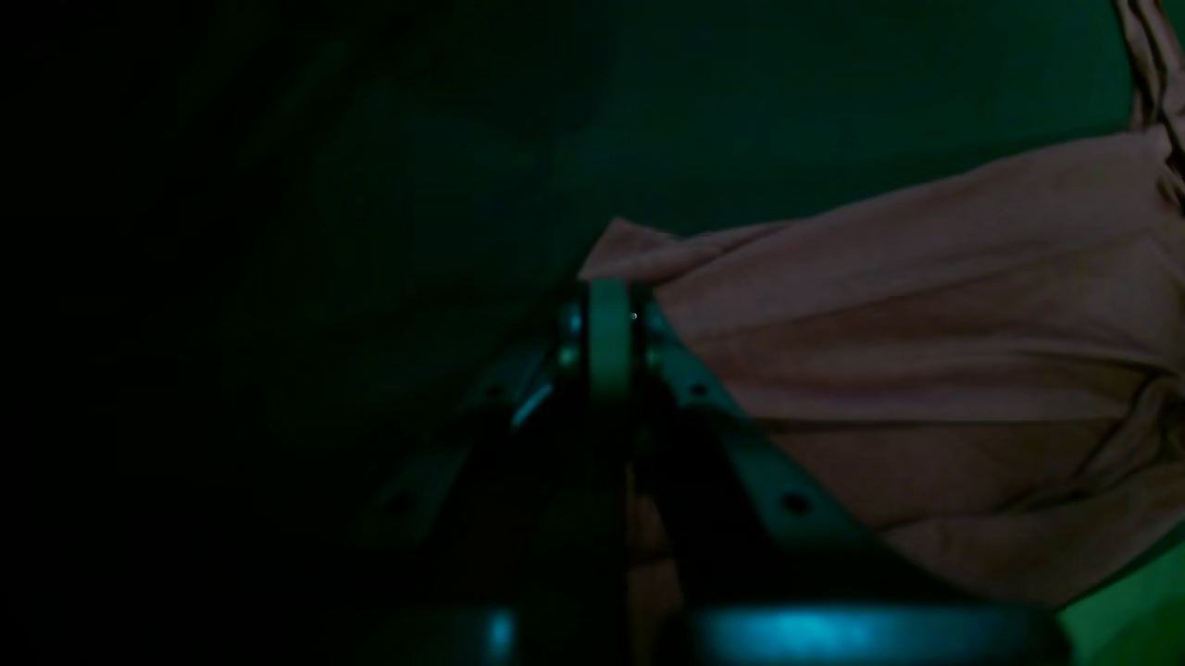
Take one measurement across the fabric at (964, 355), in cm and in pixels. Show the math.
True span ≈ 28.3 cm
Edge pixels: (893, 192), (1070, 598)
Apparent span = √((1070 - 893)² + (598 - 192)²) = 443 px
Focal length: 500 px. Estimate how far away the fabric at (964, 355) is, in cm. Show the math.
Distance = focal length × true span / apparent span = 500 × 28.3 / 443 = 31.9 cm
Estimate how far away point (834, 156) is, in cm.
28.7
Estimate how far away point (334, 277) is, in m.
0.235
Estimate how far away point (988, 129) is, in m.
0.312
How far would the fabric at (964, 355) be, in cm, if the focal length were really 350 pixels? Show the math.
Distance = focal length × true span / apparent span = 350 × 28.3 / 443 = 22.4 cm
